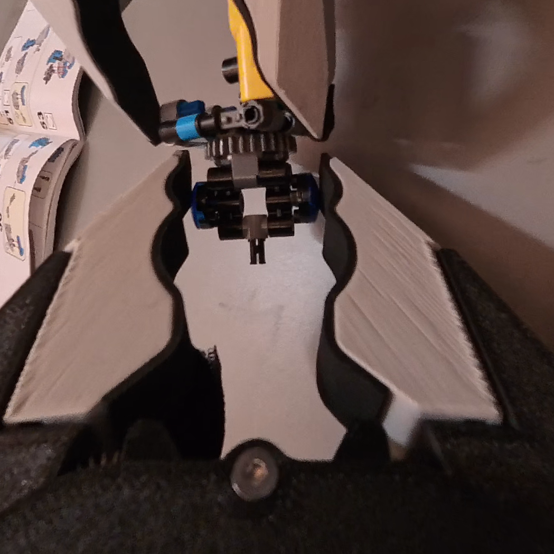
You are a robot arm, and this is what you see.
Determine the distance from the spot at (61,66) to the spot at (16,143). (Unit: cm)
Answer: 6.2 centimetres.
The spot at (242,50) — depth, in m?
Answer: 0.104 metres.
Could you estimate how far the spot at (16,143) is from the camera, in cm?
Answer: 26.9 centimetres.
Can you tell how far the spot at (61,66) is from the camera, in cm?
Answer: 24.6 centimetres.
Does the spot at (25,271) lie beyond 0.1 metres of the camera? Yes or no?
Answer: Yes.
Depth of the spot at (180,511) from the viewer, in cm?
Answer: 5.4 centimetres.
